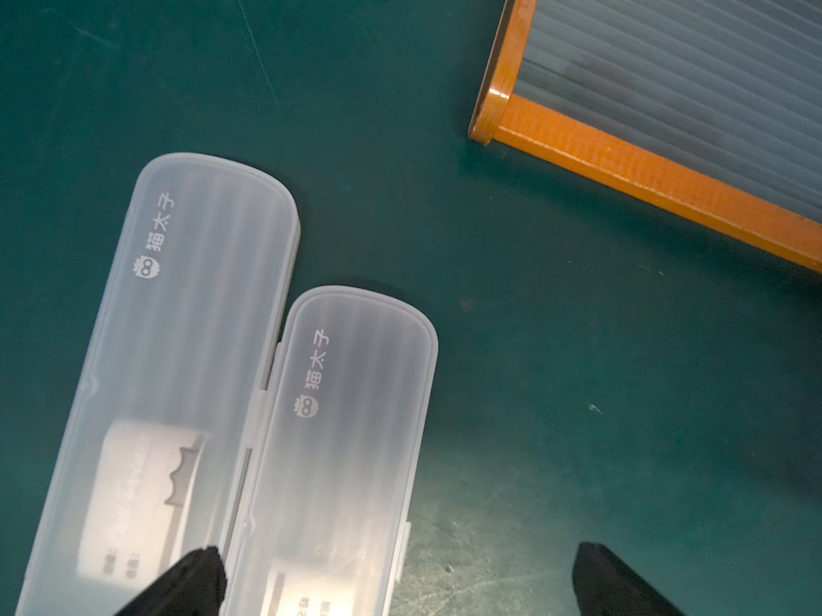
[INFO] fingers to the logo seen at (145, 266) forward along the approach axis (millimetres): 97
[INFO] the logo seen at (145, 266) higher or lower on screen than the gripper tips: higher
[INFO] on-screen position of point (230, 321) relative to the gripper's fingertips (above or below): above
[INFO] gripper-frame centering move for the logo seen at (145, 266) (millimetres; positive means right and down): [-115, -40]
